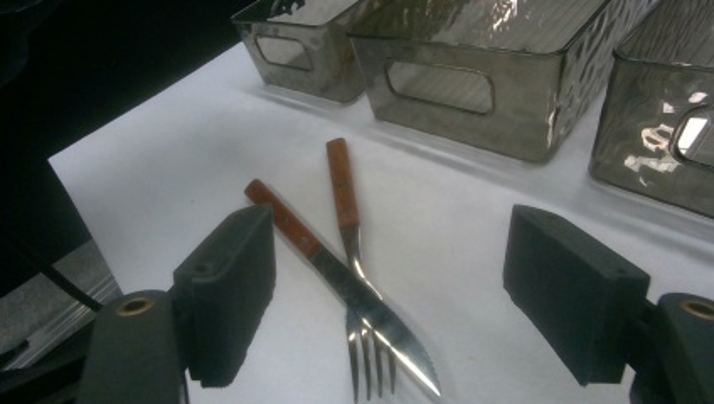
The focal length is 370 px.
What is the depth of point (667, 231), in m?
0.182
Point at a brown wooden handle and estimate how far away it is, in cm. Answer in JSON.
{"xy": [258, 194], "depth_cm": 27.7}
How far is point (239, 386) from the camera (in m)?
0.190
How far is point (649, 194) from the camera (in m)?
0.193
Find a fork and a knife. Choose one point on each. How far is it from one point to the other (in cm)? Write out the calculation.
Fork: at (361, 332), depth ≈ 18.9 cm
Knife: at (357, 295), depth ≈ 20.1 cm
Difference in the image plane ≈ 1.6 cm
Depth difference = 20.1 − 18.9 = 1.2 cm
Distance = √(difference in the image plane² + depth difference²) = √(1.6² + 1.2²) = 2.0 cm
